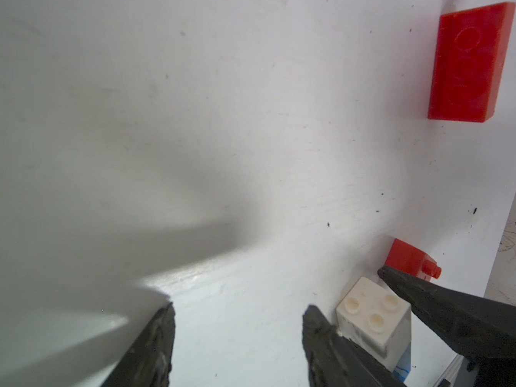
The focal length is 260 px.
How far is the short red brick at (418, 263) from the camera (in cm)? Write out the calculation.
Actual size: about 4.4 cm
Opposite edges: (389, 251), (441, 272)
Size in pixels = sqrt((441 - 389)^2 + (272 - 251)^2) = 56 px
Distance = focal length * actual size / size in pixels = 260 * 4.4 / 56 = 20.4 cm
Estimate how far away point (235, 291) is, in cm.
11.6
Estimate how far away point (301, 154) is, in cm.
11.7
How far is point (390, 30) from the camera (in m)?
0.138
